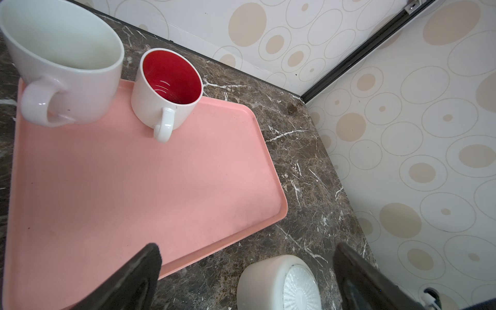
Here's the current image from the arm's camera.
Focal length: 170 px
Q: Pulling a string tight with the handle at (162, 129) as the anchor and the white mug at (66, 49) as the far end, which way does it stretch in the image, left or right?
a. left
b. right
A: a. left
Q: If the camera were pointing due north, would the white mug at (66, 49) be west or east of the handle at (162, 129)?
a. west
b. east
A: a. west
